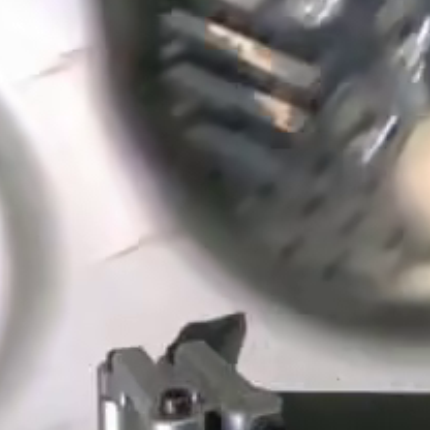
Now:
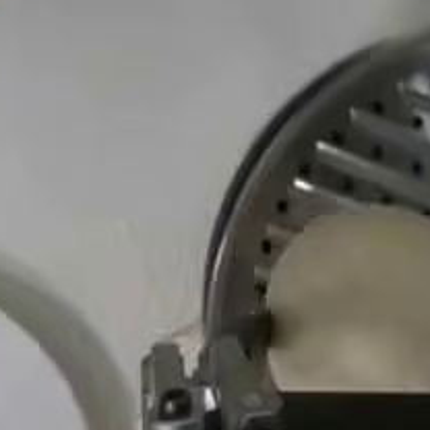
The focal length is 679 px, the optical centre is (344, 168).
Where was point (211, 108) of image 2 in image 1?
out of view
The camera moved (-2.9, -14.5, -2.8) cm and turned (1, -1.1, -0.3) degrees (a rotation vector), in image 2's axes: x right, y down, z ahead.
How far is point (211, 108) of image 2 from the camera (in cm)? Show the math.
In image 1: out of view, so can't triangulate
Estimated depth ≈ 49.4 cm
